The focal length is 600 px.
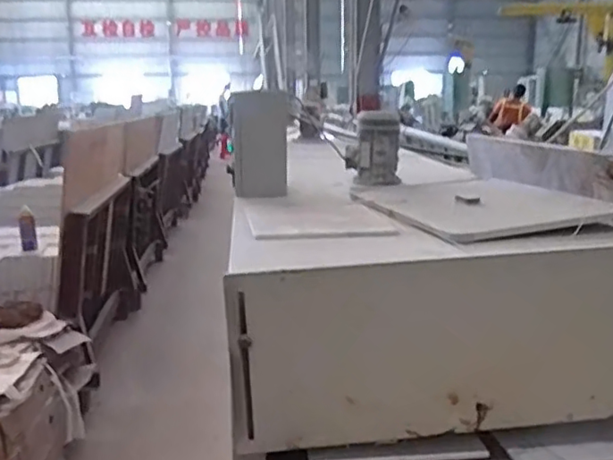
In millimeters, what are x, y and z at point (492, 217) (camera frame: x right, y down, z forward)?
(442, -31, 1423)

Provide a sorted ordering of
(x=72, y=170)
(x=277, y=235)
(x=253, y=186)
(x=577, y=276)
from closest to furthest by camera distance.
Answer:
(x=577, y=276) → (x=277, y=235) → (x=253, y=186) → (x=72, y=170)

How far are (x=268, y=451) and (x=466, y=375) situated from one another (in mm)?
338

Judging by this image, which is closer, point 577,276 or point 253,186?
point 577,276

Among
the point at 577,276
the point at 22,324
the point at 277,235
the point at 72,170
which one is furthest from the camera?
the point at 72,170

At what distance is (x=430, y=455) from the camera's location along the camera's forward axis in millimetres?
987

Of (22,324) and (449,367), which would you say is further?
(22,324)

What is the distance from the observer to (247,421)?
0.928 metres

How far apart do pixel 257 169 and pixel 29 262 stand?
1234 mm

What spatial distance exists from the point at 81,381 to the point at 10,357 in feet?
1.296

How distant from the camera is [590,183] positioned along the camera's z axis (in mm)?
1409

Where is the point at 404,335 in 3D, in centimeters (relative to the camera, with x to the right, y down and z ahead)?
(15.7, 16.8, 96.2)

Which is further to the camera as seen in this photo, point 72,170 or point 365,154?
point 72,170

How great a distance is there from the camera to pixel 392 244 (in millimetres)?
1232

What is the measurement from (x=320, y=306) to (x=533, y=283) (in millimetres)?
336

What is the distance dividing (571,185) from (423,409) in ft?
3.190

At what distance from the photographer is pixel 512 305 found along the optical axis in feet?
3.113

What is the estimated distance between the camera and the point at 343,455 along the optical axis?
0.959 m

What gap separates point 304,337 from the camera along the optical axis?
3.070 feet

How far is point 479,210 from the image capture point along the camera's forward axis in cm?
145.1

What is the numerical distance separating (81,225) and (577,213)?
1754 mm

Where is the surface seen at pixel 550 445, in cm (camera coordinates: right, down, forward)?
(40.4, 35.7, 99.6)

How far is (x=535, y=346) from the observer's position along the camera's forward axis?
0.963 m
